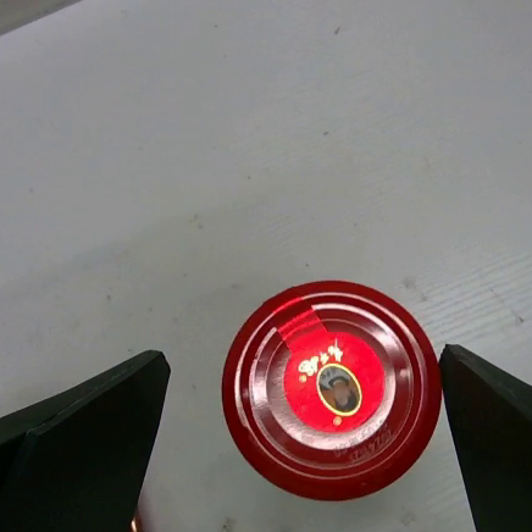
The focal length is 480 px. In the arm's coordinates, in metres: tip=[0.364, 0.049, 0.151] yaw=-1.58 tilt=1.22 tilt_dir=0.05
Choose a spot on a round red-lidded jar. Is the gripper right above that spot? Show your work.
Round red-lidded jar: at (331, 389)
Where the gripper would land: (302, 359)
Gap right in the image: about 0.009 m
Gap up in the image: about -0.010 m
Image right, in the arm's axes = (cos(yaw), sin(yaw)) = (cos(-1.58), sin(-1.58)) = (-0.009, -1.000)
Image up, in the arm's axes = (-sin(yaw), cos(yaw)) = (1.000, -0.009)
Move = gap right * image right + gap up * image up = 0.009 * (-0.009, -1.000) + (-0.010) * (1.000, -0.009) = (-0.010, -0.009) m
Target = tip + move = (0.364, 0.049) + (-0.010, -0.009) = (0.354, 0.040) m
Distance to move = sqrt((-0.010)^2 + (-0.009)^2) = 0.013 m
Lined up (within 0.02 m)? 0.013 < 0.02, so yes
